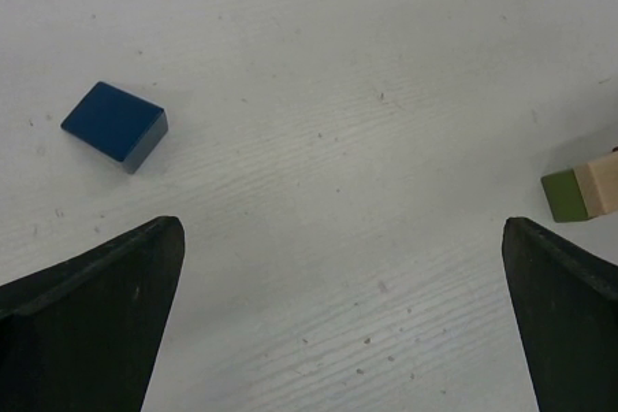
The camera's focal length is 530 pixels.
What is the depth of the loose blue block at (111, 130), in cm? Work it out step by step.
Real size ≈ 3.0 cm
Edges: (99, 150), (135, 95)
Size in pixels = sqrt((135 - 99)^2 + (150 - 95)^2) = 66 px
Distance = focal length * real size / size in pixels = 530 * 3.0 / 66 = 24.1 cm
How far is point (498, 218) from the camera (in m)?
0.319
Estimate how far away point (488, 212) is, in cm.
31.8
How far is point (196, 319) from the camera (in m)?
0.258
